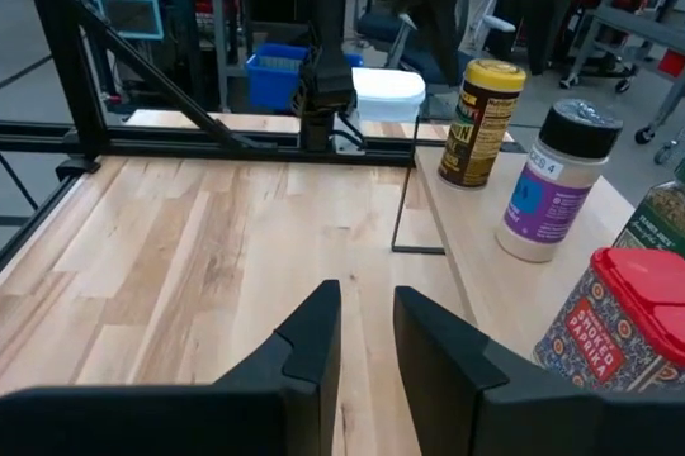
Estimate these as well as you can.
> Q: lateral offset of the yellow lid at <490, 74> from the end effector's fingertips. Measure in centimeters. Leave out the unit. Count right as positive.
+11.8
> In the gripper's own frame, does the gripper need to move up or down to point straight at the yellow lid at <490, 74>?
up
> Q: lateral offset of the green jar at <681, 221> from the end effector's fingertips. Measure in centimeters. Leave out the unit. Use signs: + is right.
+19.1
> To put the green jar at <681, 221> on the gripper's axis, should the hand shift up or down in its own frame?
down
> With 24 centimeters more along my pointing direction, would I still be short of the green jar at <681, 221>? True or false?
False
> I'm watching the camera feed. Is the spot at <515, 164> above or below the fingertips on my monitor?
Above
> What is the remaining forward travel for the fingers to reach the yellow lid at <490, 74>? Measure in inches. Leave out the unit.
10.1
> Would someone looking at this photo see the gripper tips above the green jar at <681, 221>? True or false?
False
